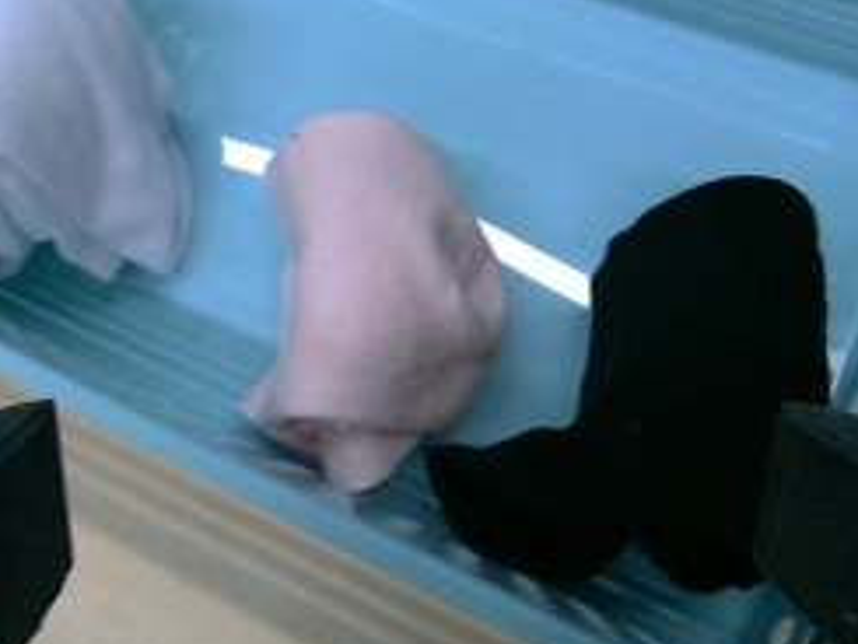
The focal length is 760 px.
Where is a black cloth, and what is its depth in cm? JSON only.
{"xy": [674, 386], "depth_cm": 16.4}
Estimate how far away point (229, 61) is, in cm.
25.2
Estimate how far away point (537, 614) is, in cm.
12.9
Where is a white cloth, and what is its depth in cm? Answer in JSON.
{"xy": [26, 138], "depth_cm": 18.1}
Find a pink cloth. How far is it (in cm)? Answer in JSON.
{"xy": [376, 295], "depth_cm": 17.8}
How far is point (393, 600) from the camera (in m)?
0.214
